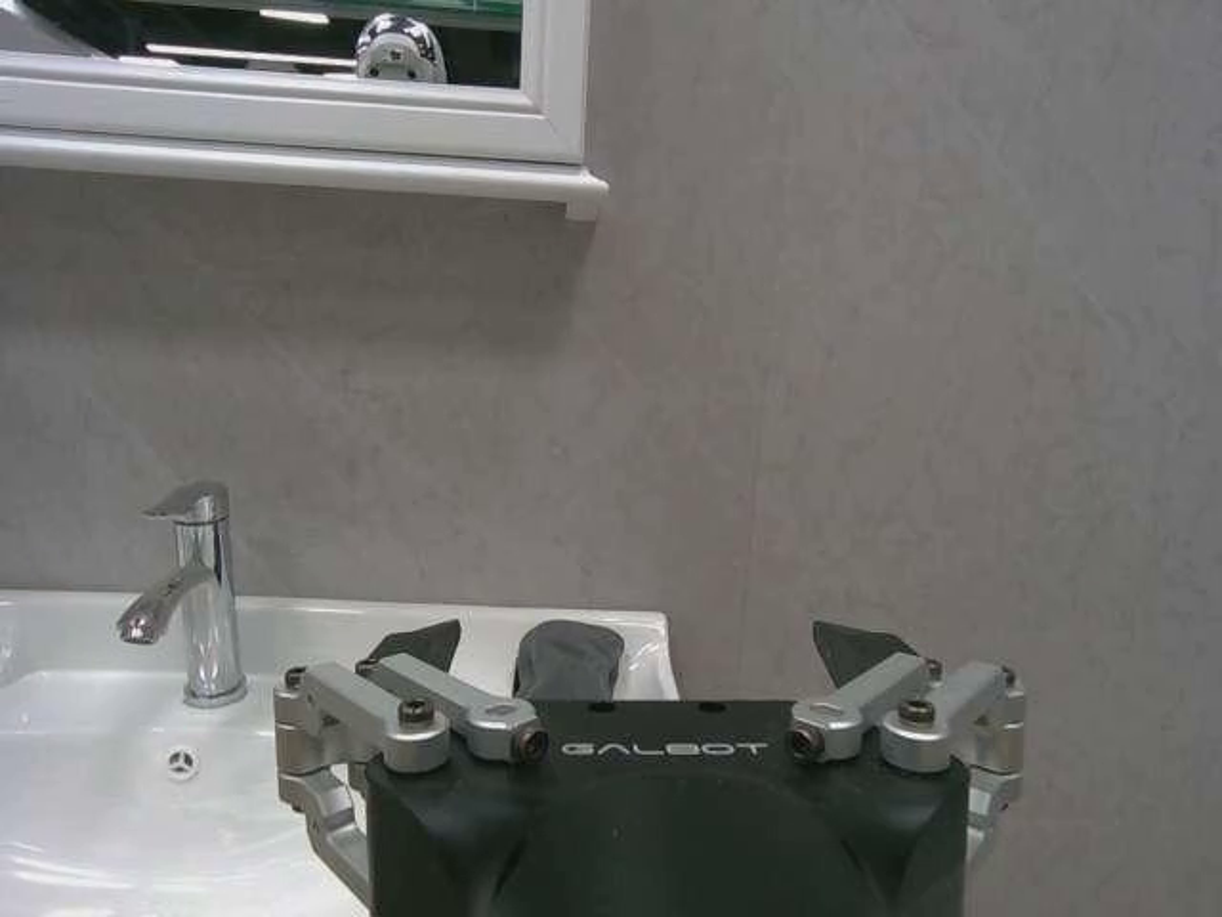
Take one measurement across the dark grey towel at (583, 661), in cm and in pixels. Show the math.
Actual size ≈ 9.1 cm
Opposite edges: (516, 661), (621, 661)
Size in the image = 621 - 516 = 105 px
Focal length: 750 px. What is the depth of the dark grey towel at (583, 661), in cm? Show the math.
Depth = focal length × actual size / size in the image = 750 × 9.1 / 105 = 65.0 cm
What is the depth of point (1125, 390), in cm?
71.4
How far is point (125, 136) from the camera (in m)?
0.534
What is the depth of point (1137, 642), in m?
0.761
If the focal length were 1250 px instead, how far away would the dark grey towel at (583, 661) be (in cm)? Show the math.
Depth = focal length × actual size / size in the image = 1250 × 9.1 / 105 = 108.3 cm
